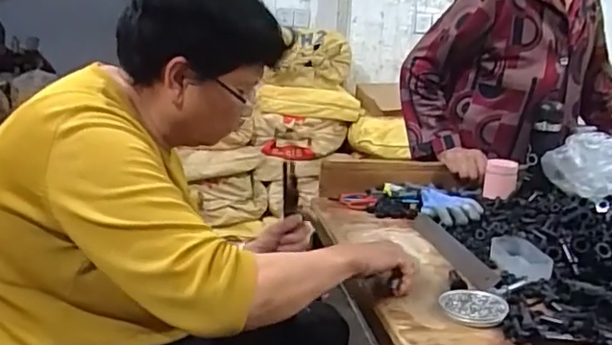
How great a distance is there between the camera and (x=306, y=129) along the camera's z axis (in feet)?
7.682

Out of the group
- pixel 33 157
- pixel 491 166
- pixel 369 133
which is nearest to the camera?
pixel 33 157

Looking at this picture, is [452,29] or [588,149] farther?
[452,29]

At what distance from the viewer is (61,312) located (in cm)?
73.8

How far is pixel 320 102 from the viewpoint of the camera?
2.335 m

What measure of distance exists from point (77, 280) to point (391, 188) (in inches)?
28.50

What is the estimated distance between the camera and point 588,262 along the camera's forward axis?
870mm

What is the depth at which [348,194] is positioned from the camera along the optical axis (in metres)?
1.254

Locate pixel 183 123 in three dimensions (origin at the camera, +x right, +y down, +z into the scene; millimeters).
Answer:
(-167, -67, 795)

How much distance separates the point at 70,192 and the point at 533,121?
98.2cm

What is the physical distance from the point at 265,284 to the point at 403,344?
191 millimetres

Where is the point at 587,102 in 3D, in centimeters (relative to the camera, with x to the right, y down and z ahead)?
(68.6, -17.1, 141.9)

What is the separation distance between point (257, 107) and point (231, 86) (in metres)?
1.541

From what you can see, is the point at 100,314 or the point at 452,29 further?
the point at 452,29

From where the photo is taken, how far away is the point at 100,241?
0.654 m

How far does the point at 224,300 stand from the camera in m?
0.608

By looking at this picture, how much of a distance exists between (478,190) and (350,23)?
5.214ft

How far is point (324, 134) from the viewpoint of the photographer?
2351 millimetres

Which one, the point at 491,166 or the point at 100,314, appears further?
the point at 491,166

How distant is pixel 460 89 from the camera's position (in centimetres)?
133.5

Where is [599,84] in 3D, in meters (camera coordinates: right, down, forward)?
(0.702, -0.212, 1.395)

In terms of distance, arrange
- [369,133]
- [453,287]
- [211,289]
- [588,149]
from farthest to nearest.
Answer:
[369,133] → [588,149] → [453,287] → [211,289]

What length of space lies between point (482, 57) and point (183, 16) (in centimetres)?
76.6
